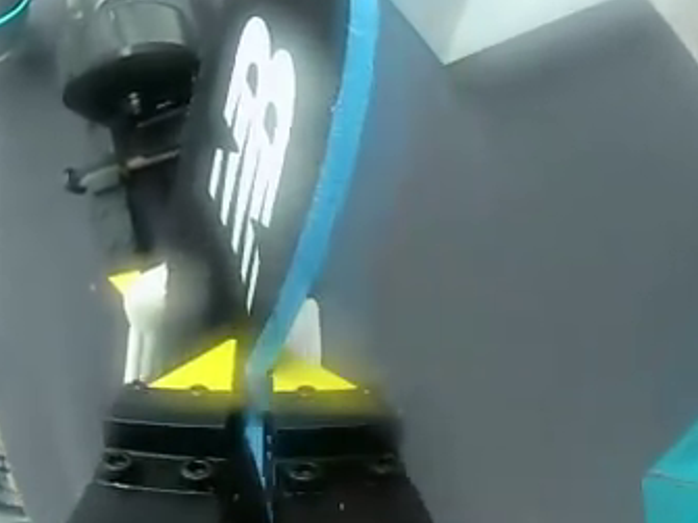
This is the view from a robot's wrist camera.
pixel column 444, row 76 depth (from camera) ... 0.295 m
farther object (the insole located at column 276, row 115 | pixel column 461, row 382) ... pixel column 461, row 382
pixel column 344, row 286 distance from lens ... 0.260 m
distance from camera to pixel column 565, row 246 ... 0.275 m
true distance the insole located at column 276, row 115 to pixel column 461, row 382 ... 0.210 m
